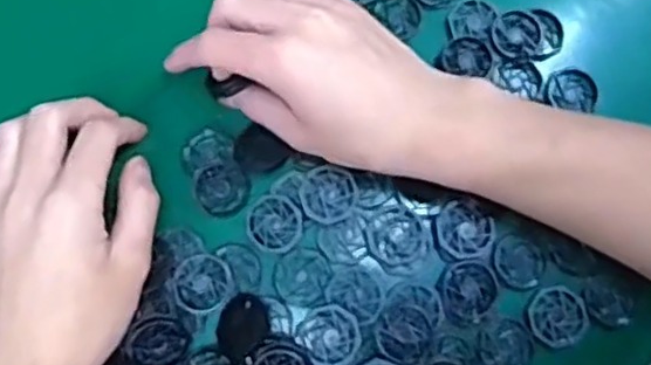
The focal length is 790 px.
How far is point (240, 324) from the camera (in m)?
0.411
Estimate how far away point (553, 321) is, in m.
0.429
